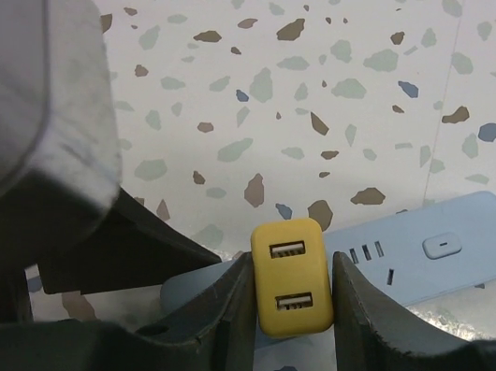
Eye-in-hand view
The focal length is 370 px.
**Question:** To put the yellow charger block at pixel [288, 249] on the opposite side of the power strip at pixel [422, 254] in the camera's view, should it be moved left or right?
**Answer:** Right

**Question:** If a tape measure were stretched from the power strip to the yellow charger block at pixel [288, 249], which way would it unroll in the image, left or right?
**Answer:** Left

